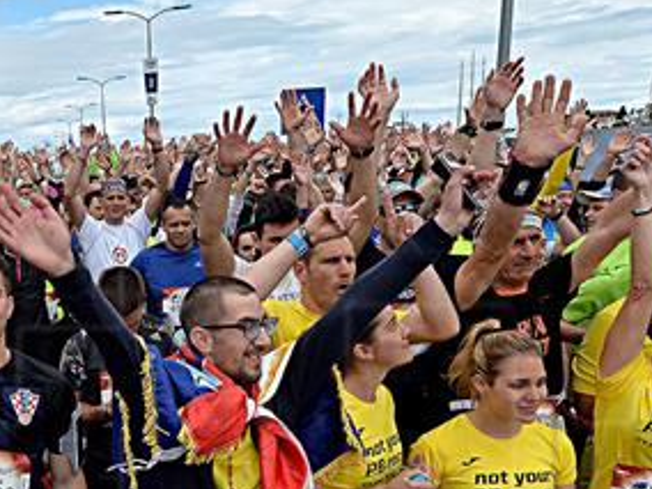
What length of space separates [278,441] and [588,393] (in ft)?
6.29

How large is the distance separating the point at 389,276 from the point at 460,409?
3.74ft

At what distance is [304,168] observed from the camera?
6590mm

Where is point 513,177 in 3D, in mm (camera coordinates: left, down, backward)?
(-574, -191, -2945)

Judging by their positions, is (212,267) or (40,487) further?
(212,267)

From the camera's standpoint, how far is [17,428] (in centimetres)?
247

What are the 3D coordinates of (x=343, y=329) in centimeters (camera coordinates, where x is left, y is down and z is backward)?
(-4, 27, -251)

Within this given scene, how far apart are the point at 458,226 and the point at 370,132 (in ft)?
3.96

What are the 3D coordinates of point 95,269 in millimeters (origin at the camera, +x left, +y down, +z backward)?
(1873, 192, -6248)

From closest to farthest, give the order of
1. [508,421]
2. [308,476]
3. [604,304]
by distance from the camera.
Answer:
[308,476] < [508,421] < [604,304]

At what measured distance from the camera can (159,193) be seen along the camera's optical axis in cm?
688

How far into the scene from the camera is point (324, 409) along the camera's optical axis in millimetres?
2646

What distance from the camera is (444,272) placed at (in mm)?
4274

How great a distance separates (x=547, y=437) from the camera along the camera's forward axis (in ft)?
9.95

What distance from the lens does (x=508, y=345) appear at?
2.86m

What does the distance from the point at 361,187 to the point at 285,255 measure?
52 cm

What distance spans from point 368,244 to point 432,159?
4.23 metres

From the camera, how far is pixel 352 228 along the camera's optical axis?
3.95m

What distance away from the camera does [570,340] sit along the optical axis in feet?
15.0

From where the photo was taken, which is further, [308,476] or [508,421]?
[508,421]

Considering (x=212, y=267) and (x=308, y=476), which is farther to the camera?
(x=212, y=267)

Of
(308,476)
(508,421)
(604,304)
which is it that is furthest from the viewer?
(604,304)

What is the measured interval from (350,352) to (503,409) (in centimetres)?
59
